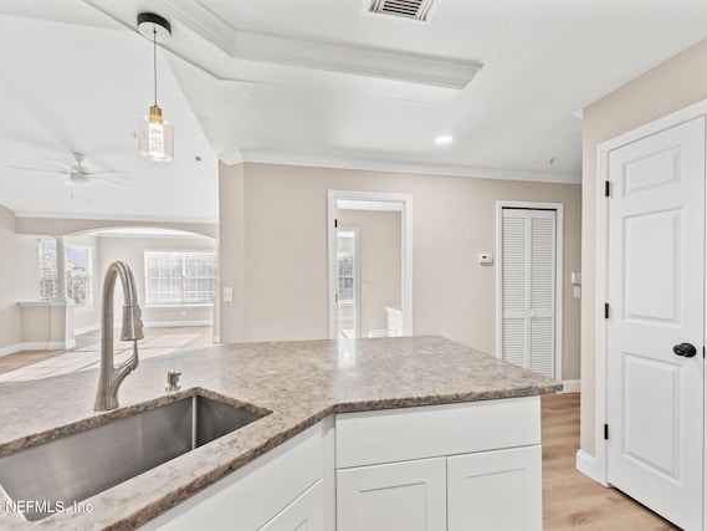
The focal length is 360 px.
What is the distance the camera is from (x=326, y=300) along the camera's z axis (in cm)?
342

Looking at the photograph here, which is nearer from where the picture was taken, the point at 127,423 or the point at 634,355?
the point at 127,423

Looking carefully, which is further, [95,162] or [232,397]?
[95,162]

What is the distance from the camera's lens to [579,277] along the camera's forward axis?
393 centimetres

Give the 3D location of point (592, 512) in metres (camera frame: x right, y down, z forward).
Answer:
(1.31, 1.36, 1.98)

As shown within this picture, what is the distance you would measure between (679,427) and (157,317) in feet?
32.9

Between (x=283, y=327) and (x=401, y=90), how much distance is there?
223 centimetres

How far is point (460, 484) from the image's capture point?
1200mm

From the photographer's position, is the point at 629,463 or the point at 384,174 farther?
the point at 384,174

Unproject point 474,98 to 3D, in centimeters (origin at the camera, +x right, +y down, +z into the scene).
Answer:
(76, -105, 228)

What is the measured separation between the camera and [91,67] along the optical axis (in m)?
2.87

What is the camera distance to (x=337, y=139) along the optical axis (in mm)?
2976

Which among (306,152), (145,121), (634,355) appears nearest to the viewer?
(145,121)

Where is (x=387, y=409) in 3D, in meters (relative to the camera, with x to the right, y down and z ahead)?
(0.11, 0.45, 1.14)

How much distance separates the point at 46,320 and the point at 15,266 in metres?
1.05

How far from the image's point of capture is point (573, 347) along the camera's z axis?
13.0ft

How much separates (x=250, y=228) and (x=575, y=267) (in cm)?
346

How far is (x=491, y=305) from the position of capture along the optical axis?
12.5 feet

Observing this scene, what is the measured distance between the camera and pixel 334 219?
3.44 m

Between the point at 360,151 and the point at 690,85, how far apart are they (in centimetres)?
218

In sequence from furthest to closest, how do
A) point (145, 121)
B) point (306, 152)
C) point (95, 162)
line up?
1. point (95, 162)
2. point (306, 152)
3. point (145, 121)

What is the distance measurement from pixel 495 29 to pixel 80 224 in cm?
765

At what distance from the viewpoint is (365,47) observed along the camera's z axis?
1.80 meters
